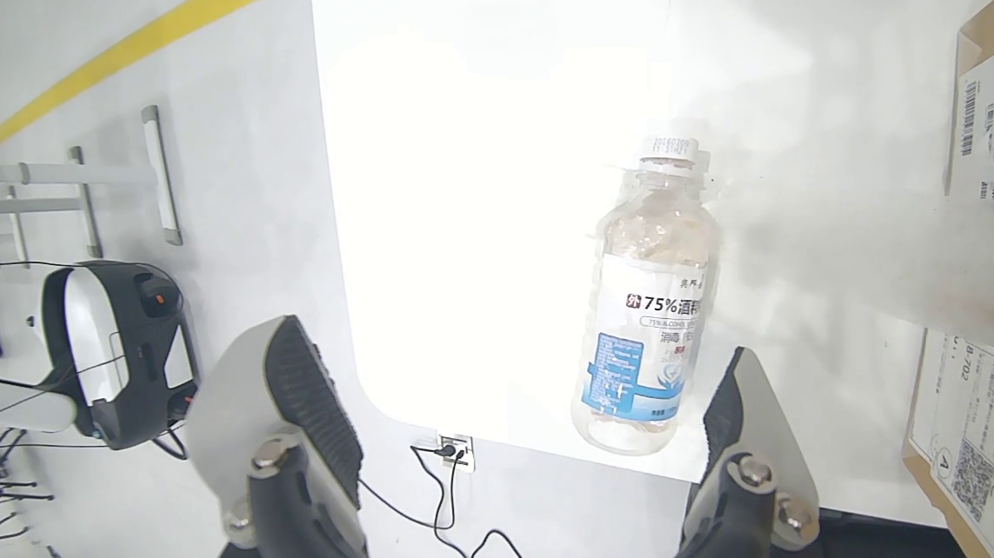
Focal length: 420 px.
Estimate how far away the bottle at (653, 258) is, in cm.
23.3
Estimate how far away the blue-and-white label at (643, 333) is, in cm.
23.3
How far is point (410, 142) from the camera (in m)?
0.318
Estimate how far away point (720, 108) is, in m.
0.233
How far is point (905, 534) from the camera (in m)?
0.572
